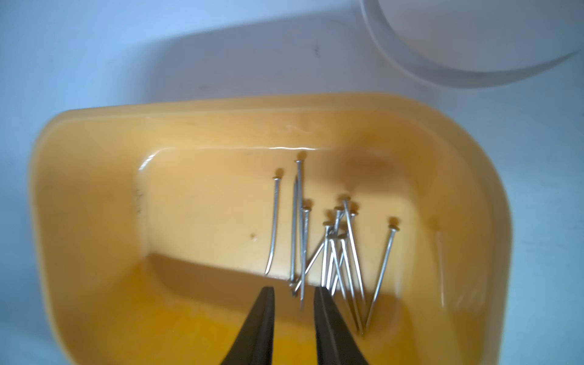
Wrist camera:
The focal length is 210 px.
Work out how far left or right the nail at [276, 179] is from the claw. It comes to 0.5 in left.
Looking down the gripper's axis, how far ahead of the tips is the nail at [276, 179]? Roughly 2.7 in ahead of the tips.
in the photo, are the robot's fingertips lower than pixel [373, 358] No.
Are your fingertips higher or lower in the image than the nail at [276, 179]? In the image, the fingertips appear lower than the nail at [276, 179].
